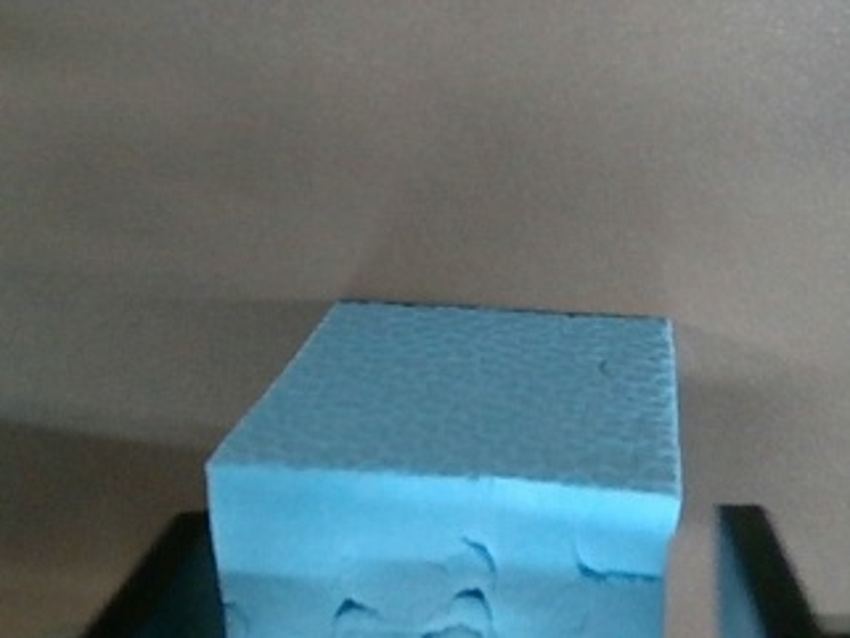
> Compute the up-down displacement of the light blue block from the gripper's pointing axis in the gripper's frame. [mm] Just the number. Count down as positive.
-25
